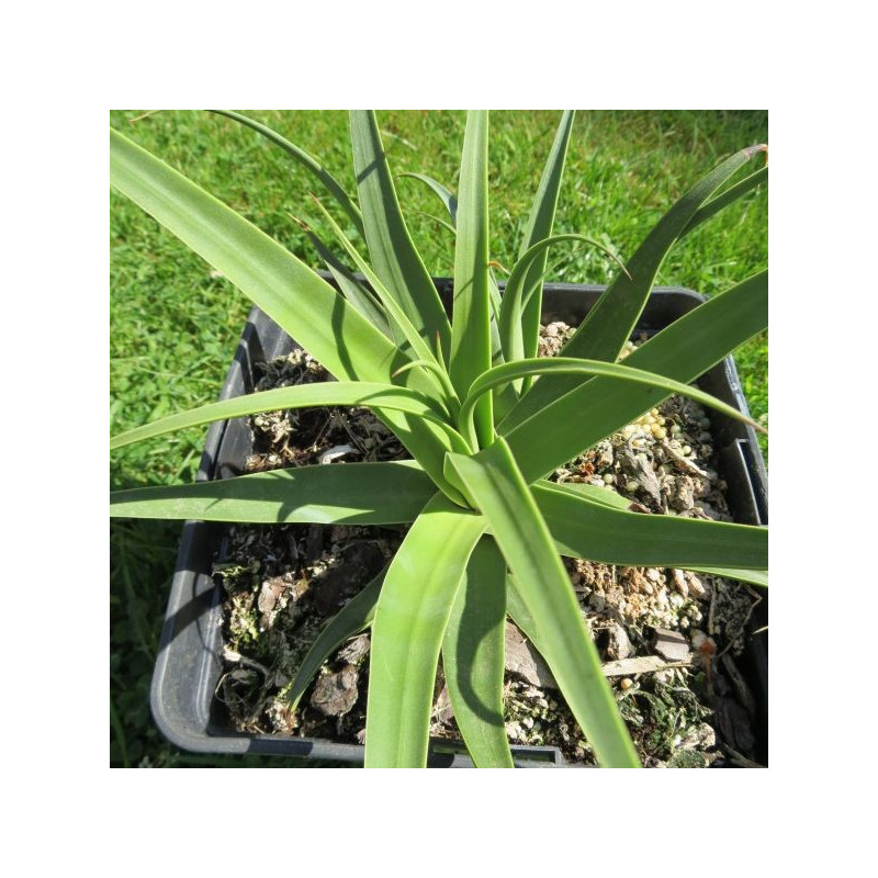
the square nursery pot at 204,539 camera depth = 24.8 centimeters
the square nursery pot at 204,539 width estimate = 13.4 centimeters
